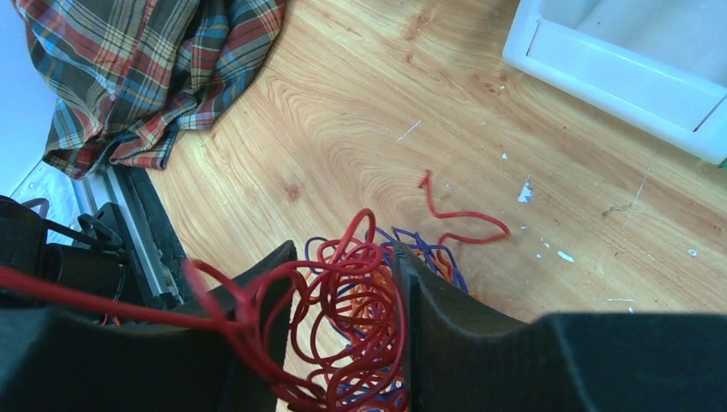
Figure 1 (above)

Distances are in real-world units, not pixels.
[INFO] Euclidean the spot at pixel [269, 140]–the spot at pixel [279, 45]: 0.109 metres
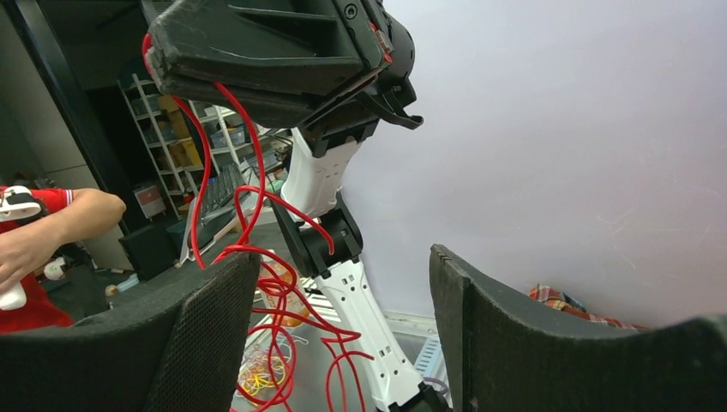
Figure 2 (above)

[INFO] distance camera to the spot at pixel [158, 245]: 3.698 metres
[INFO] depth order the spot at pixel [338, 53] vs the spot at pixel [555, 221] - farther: The spot at pixel [555, 221]
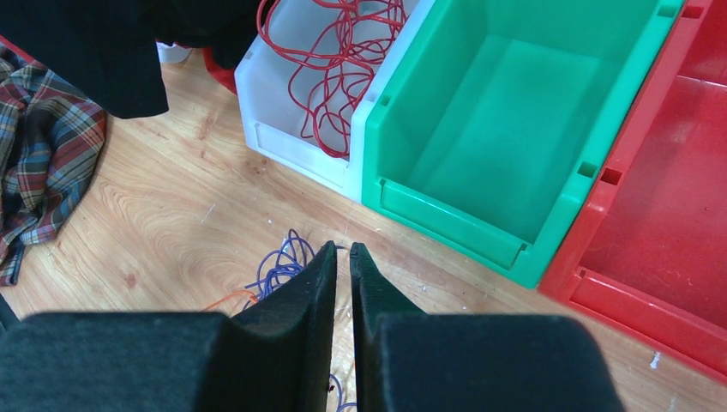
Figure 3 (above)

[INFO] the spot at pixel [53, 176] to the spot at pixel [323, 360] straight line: 0.449 metres
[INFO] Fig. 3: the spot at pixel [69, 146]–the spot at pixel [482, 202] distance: 0.441 metres
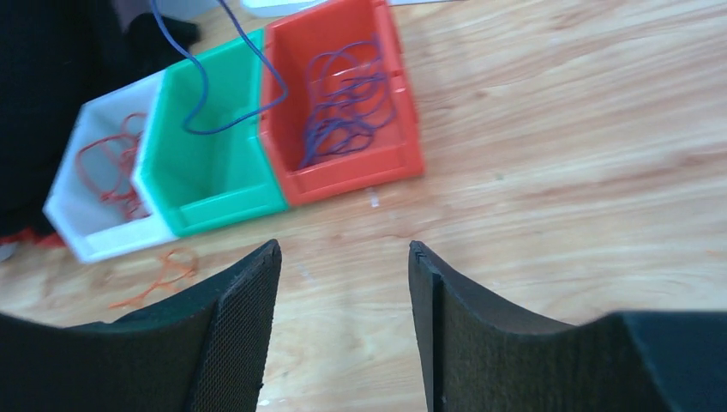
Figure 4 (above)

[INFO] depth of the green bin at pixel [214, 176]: 0.405 metres
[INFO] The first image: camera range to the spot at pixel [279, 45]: 0.370 metres
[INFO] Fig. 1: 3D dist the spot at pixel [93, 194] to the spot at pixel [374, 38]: 0.378 metres
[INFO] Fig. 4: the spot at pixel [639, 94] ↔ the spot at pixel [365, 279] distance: 0.258 metres
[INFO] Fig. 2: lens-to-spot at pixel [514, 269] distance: 0.678 metres
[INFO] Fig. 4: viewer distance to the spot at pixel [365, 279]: 0.295 metres
